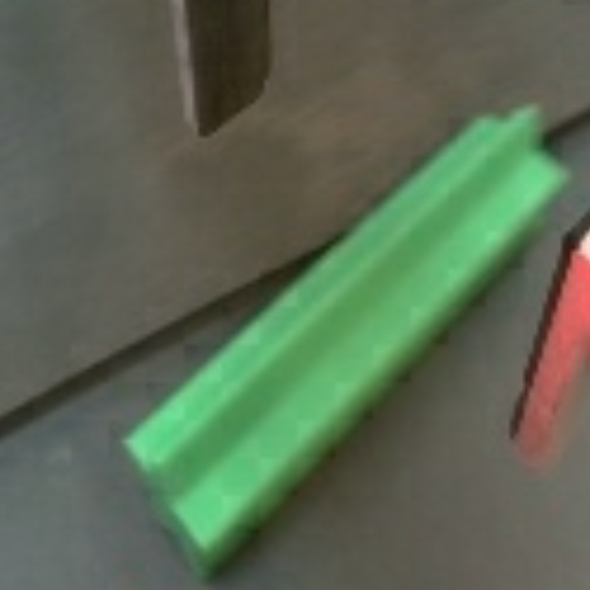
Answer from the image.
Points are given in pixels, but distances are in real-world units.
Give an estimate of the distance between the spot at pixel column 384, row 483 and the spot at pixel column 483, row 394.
40 mm
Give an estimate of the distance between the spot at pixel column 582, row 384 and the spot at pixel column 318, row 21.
154 mm
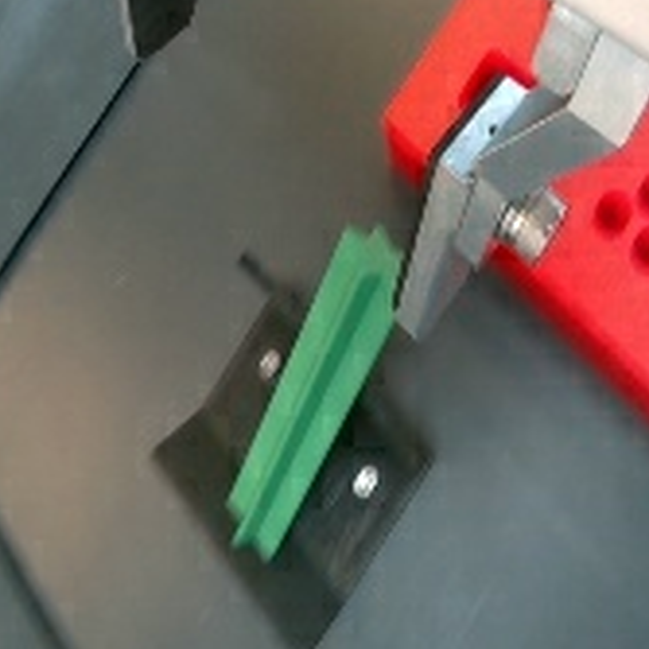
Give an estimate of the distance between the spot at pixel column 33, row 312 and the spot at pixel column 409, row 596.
287 mm
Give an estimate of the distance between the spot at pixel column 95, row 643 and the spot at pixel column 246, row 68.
298 mm
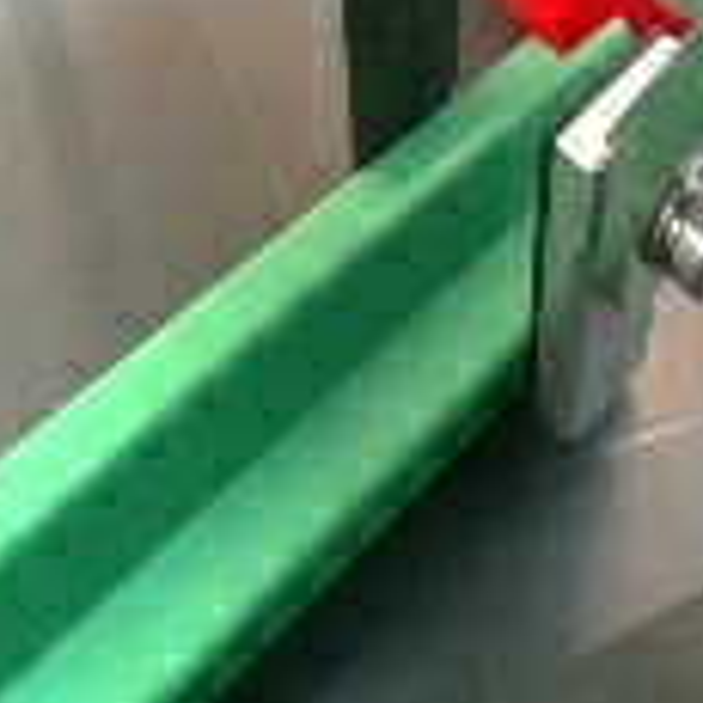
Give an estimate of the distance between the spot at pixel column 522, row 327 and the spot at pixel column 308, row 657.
49 mm
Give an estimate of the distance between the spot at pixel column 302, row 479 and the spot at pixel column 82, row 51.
98 mm
